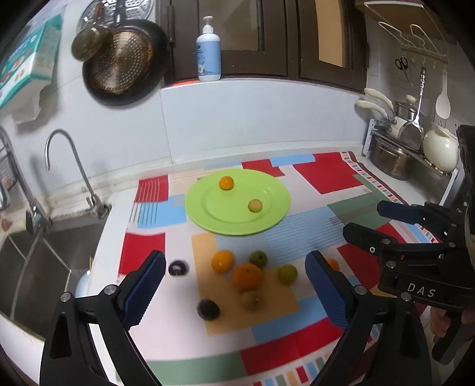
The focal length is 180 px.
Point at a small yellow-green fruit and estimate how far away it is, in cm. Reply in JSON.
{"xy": [255, 205], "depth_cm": 34.6}
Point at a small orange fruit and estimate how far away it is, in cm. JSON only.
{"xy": [226, 183], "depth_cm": 40.7}
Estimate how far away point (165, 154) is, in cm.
45.0
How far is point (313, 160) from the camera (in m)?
0.525
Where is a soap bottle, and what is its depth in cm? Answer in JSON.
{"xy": [208, 50], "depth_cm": 31.7}
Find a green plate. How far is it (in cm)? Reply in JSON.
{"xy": [207, 220], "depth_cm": 32.9}
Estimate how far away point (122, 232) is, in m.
0.327
